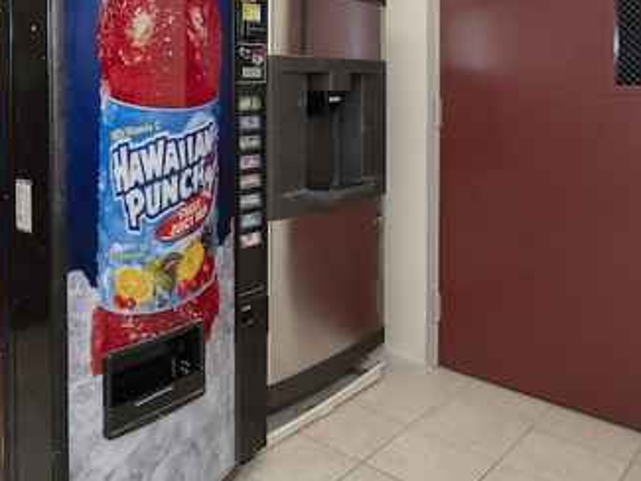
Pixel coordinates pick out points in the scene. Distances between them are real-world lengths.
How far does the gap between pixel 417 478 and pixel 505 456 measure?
334 mm

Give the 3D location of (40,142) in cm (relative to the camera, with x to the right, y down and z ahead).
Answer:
(-55, -19, 139)

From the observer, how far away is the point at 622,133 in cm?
243

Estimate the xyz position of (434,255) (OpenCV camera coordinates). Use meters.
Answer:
(0.44, 0.06, 2.96)

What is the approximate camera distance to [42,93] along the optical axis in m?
1.37

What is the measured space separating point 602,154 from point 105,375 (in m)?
1.74

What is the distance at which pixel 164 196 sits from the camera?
1.60 metres

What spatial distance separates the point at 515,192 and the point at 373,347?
792 mm

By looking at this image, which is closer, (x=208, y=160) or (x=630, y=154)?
(x=208, y=160)

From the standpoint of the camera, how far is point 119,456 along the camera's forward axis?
158 cm

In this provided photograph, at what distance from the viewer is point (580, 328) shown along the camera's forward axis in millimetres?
2613

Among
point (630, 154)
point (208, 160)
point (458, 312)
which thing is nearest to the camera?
point (208, 160)

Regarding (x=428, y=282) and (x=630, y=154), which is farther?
(x=428, y=282)

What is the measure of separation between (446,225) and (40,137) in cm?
184

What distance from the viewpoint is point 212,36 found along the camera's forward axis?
1712 millimetres

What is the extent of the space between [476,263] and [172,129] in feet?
5.14

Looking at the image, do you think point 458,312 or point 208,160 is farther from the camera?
point 458,312

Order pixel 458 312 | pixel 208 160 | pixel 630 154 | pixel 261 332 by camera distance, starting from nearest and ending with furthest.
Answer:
pixel 208 160 < pixel 261 332 < pixel 630 154 < pixel 458 312

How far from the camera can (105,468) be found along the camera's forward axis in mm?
1552

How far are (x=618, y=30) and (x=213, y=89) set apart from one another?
139 cm

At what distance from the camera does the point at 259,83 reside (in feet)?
6.39

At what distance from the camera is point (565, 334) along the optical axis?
265 cm

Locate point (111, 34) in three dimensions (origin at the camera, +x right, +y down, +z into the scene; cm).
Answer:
(-43, -42, 146)
